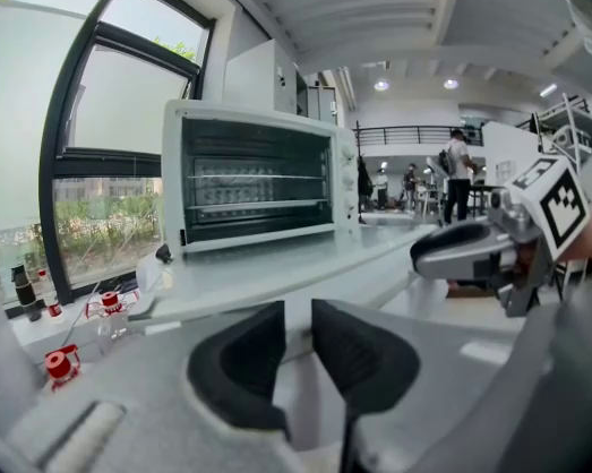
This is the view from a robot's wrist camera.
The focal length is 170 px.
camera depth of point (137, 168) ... 2 feet
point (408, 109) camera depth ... 15 feet
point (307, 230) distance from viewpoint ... 1 foot
